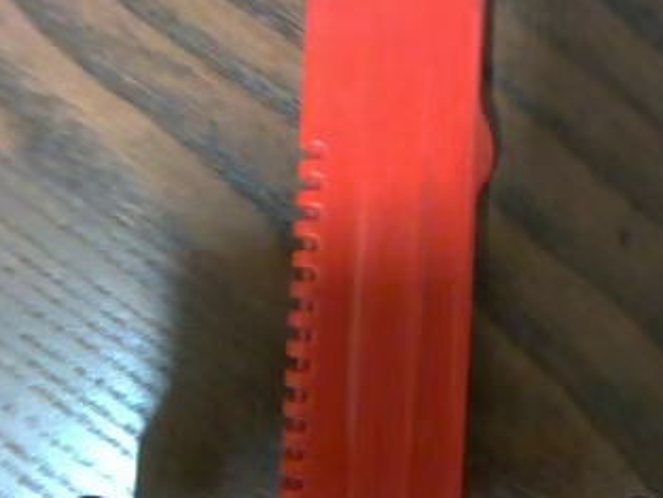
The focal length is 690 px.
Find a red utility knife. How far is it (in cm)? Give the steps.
Position in the image: (392, 168)
Opposite edges: (293, 288), (471, 298)
Span in the image = √((471 - 293)² + (298 - 288)²) = 178 px
Real span ≈ 2.4 cm
Depth = focal length × real span / span in the image = 690 × 2.4 / 178 = 9.3 cm
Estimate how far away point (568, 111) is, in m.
0.099
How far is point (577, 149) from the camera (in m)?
0.100
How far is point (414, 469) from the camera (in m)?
0.091
